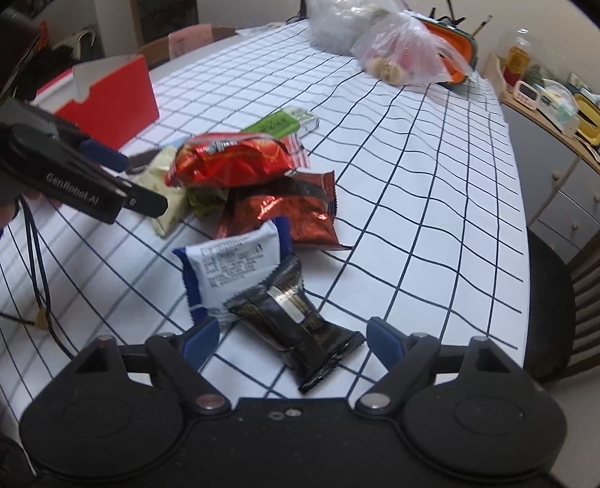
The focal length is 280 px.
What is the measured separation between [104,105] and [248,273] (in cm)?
30.4

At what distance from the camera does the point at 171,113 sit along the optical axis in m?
0.364

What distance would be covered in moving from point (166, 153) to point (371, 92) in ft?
1.198

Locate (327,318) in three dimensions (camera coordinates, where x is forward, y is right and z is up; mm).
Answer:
(200, 24, -46)

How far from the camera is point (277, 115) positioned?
31.5 centimetres

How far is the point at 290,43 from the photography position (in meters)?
0.592

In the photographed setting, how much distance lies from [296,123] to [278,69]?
263 millimetres

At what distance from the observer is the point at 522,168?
1.849 feet

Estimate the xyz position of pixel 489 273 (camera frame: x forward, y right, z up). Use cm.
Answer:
(22.3, 18.9, -1.7)

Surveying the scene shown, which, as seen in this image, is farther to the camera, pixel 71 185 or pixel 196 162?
pixel 196 162

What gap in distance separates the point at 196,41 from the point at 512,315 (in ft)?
3.480

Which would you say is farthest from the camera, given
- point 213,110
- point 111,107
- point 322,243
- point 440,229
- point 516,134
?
point 516,134

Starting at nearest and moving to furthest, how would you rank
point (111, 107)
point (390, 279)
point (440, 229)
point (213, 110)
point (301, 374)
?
point (301, 374)
point (390, 279)
point (440, 229)
point (111, 107)
point (213, 110)

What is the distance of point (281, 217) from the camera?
18.7 centimetres

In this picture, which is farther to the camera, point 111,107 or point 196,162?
point 111,107

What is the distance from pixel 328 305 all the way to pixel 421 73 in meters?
0.473

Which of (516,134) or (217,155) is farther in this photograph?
(516,134)

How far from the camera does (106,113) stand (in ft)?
0.871

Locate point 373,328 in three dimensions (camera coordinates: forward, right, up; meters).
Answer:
(0.122, 0.036, -0.034)

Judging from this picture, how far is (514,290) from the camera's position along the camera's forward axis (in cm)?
21.2

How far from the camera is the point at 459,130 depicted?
1.210ft

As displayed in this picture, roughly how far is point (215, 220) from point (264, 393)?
155 millimetres

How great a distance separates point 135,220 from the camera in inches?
9.68
